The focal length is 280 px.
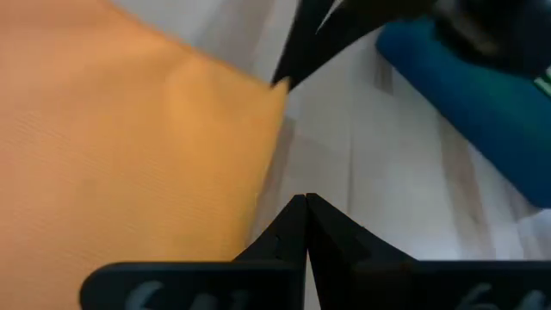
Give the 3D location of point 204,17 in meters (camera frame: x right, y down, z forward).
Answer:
(-0.053, -0.101, 0.199)

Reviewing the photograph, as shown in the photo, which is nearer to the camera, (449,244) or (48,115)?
(48,115)

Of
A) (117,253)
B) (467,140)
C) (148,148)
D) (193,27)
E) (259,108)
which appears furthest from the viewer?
(467,140)

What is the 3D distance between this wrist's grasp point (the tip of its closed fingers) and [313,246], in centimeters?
2.5

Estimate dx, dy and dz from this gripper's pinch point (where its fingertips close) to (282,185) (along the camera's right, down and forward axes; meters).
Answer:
(-0.007, -0.004, 0.047)

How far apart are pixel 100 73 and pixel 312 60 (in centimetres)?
10.5

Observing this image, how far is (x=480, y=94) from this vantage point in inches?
9.69

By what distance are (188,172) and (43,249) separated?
58 mm

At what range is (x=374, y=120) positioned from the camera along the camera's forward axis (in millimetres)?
222

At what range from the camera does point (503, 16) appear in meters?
0.120

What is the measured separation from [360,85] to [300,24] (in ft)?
0.385

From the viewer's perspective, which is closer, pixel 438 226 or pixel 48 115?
pixel 48 115

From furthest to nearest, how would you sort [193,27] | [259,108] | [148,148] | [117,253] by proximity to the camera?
1. [193,27]
2. [259,108]
3. [148,148]
4. [117,253]

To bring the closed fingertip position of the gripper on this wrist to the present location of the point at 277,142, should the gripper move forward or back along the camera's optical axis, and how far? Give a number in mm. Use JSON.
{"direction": "forward", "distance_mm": 61}

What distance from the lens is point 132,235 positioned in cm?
10.9

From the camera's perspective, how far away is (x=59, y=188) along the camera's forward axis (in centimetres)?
10.6

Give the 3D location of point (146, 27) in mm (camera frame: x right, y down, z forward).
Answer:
(-79, -79, 167)

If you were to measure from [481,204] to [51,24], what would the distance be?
31.3cm

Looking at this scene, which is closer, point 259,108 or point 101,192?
point 101,192

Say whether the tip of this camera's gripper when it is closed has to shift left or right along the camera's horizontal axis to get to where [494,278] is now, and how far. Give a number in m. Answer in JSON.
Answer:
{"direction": "right", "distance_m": 0.017}

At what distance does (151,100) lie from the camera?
0.139 metres

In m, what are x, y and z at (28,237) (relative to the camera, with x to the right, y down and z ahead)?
(-0.088, 0.028, 0.098)

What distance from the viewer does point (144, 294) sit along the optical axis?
0.117 feet

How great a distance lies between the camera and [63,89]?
0.124 m

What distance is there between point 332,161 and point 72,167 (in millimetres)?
137

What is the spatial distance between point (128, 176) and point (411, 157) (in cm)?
19.7

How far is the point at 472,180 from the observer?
0.784 ft
